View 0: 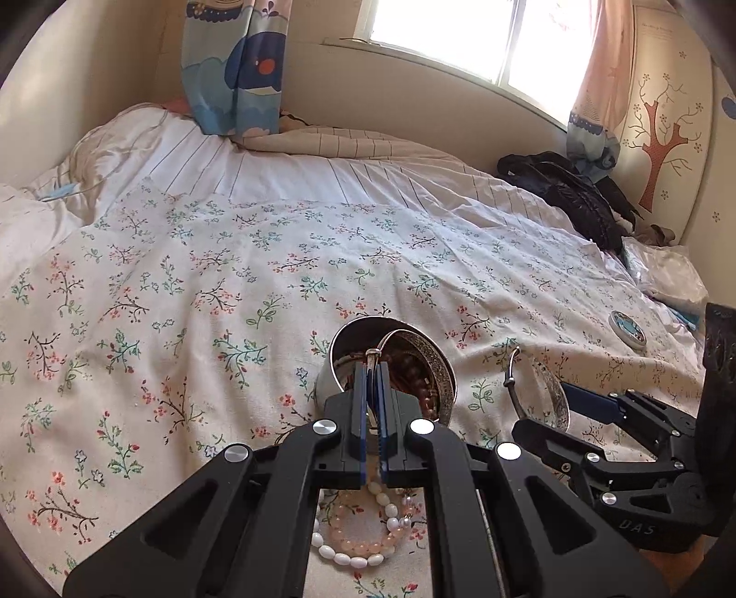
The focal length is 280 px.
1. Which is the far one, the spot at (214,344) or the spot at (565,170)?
The spot at (565,170)
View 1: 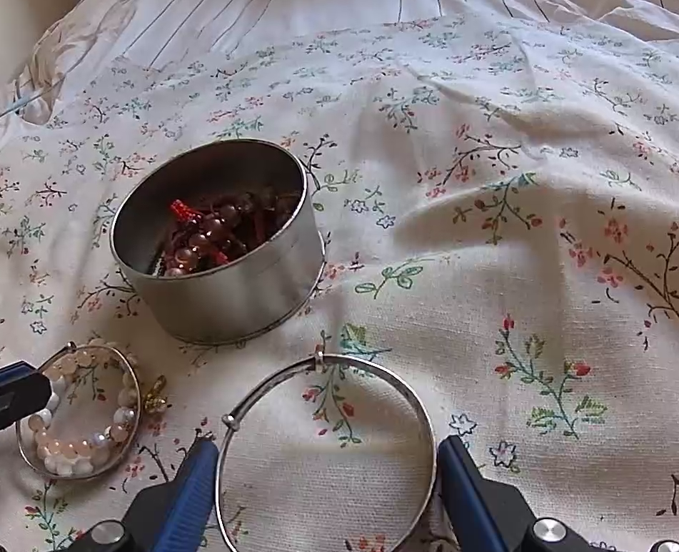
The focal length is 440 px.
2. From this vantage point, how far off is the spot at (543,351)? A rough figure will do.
0.15 m
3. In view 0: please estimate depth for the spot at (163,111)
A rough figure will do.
0.49 m
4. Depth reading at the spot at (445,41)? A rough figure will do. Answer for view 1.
0.40 m
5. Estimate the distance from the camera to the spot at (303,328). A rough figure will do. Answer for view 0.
0.25 m
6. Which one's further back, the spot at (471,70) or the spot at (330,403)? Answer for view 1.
The spot at (471,70)
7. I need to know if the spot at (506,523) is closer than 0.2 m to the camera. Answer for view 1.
Yep
